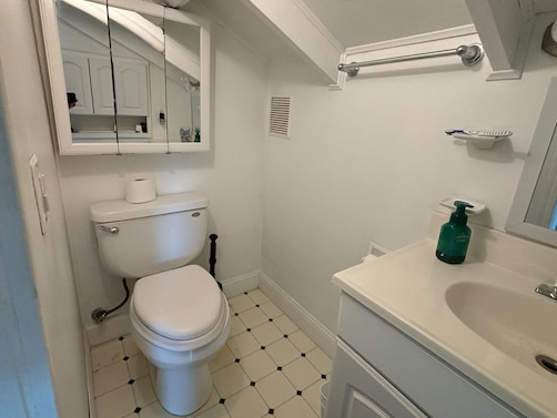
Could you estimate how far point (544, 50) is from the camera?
689mm

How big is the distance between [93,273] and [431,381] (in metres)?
1.49

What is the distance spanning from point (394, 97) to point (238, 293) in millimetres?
1560

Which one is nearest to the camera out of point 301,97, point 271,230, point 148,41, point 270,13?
point 270,13

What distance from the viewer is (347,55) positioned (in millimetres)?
1154

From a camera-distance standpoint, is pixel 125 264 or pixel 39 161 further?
pixel 125 264

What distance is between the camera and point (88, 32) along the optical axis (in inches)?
40.9

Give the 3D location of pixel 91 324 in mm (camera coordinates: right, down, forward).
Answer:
(-971, 591, 1494)

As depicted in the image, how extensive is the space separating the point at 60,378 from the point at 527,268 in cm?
115

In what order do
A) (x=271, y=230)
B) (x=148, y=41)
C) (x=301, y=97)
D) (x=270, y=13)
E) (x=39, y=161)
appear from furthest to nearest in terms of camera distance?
(x=271, y=230), (x=301, y=97), (x=148, y=41), (x=270, y=13), (x=39, y=161)

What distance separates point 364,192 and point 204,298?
0.82 meters

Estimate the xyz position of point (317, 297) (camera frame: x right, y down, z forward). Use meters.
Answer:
(0.21, 0.47, 1.55)

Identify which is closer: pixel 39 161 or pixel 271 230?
pixel 39 161

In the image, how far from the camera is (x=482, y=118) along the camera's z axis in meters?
0.82

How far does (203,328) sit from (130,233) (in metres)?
0.57

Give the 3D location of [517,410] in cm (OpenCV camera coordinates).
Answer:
(39, 33, 48)

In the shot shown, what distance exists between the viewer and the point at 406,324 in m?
0.61

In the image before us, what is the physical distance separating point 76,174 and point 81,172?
2 cm

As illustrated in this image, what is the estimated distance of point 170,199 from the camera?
1412 millimetres

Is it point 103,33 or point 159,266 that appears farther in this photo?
point 159,266

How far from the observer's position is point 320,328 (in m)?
1.56

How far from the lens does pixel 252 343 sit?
1.61 m

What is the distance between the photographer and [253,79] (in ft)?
5.09
